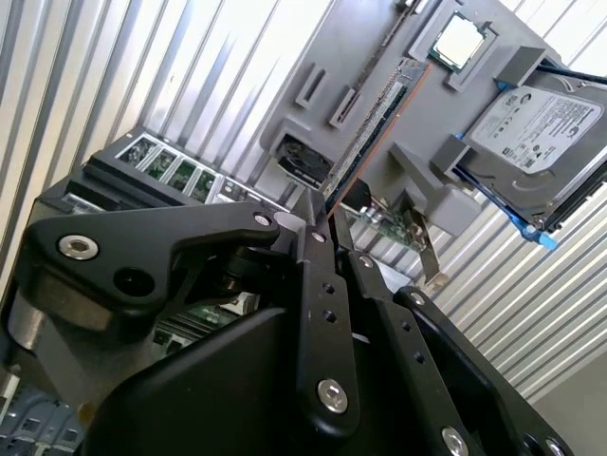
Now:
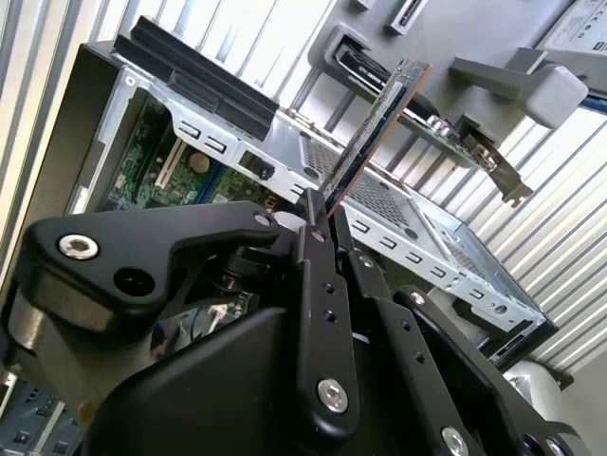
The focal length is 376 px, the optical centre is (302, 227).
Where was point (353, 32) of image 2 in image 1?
[296, 127]
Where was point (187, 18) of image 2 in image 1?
[149, 112]
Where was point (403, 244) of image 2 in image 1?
hidden
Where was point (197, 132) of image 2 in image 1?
hidden
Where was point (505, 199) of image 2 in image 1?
[427, 283]
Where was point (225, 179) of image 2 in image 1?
hidden
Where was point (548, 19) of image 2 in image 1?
[474, 111]
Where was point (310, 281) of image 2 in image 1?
on the gripper
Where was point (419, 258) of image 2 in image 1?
hidden
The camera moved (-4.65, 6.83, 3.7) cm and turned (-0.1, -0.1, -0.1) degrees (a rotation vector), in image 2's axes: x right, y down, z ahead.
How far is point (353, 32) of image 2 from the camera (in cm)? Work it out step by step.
Match in image 1: (296, 127)
Lens distortion: small
With the camera's turn undone = (296, 127) rotated by (0.1, 0.1, 0.1) degrees = (297, 126)
Parallax in y = 126 - 32 = 94 px
Pixels from centre = 126 - 227 = -101 px
Depth = (focal length · move down - pixels from centre · move ahead) / parallax = (376 · 6.83 - (-101) · 3.7) / 94 = (2568.08 - (-373.7)) / 94 = 2941.78 / 94 = 31.3 cm
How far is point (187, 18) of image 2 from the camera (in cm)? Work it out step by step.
Match in image 1: (149, 112)
Lens distortion: small
With the camera's turn undone = (149, 112) rotated by (0.1, 0.1, 0.1) degrees = (150, 111)
Parallax in y = 111 - 18 = 93 px
Pixels from centre = 111 - 227 = -116 px
Depth = (focal length · move down - pixels from centre · move ahead) / parallax = (376 · 6.83 - (-116) · 3.7) / 93 = (2568.08 - (-429.2)) / 93 = 2997.28 / 93 = 32.2 cm
